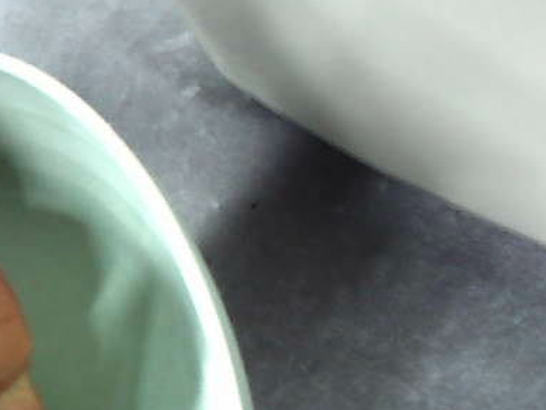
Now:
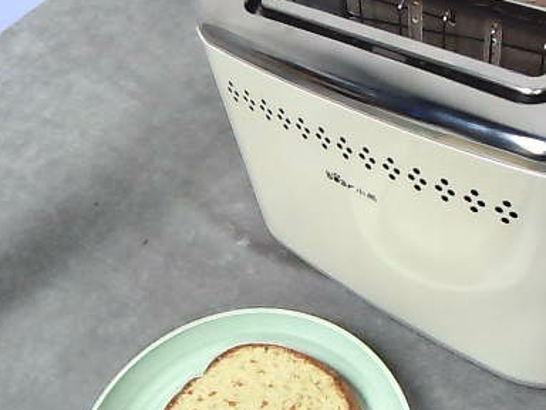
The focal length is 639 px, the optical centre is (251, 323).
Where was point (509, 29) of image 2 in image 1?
out of view
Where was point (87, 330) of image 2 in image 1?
hidden
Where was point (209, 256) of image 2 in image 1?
[150, 119]
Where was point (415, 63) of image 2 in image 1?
out of view
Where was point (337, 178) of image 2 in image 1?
out of view
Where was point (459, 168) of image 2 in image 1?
out of view
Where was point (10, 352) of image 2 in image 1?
out of view
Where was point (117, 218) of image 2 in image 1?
hidden
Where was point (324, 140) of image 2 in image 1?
out of view
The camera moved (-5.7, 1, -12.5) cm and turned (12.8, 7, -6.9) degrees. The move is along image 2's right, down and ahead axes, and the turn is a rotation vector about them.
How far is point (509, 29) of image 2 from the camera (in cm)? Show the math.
In image 1: out of view, so can't triangulate
Depth ≈ 27.2 cm
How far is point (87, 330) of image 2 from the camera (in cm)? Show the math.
In image 1: hidden, so can't triangulate
Depth ≈ 46.7 cm
